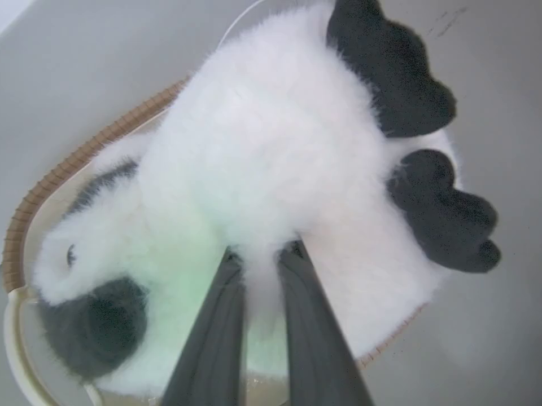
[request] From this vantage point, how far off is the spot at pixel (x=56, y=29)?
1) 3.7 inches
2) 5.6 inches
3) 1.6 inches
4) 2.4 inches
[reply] 2) 5.6 inches
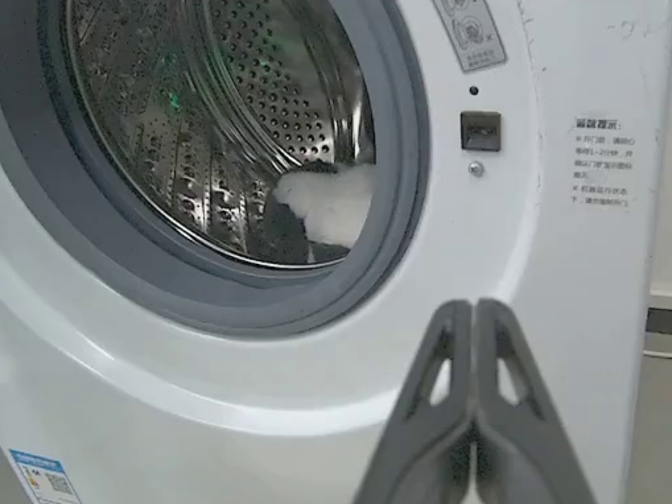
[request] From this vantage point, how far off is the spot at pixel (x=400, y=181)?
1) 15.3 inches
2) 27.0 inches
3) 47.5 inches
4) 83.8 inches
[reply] 1) 15.3 inches
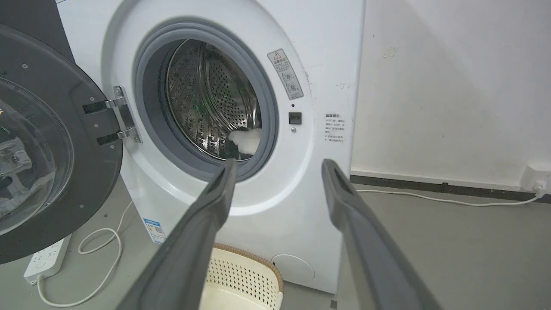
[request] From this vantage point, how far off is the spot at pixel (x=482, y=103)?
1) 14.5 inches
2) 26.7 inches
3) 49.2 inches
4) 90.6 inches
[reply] 2) 26.7 inches
